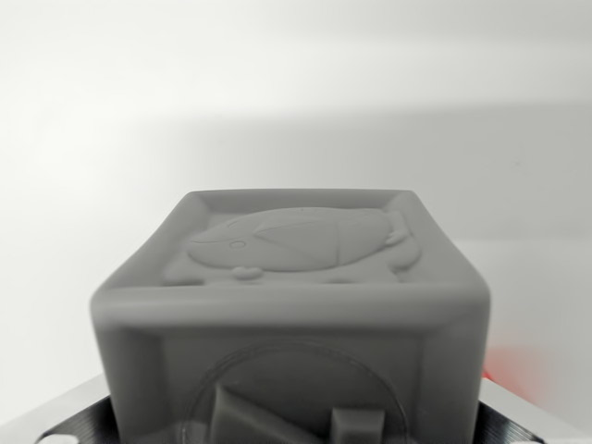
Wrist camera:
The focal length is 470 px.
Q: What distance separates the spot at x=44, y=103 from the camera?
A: approximately 20.2cm
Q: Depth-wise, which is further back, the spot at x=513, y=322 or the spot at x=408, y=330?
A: the spot at x=513, y=322
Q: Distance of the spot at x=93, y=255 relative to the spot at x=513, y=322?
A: approximately 20.4cm
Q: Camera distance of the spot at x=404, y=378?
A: approximately 7.2cm
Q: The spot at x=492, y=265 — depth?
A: approximately 22.1cm
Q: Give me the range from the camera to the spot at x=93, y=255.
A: approximately 22.2cm
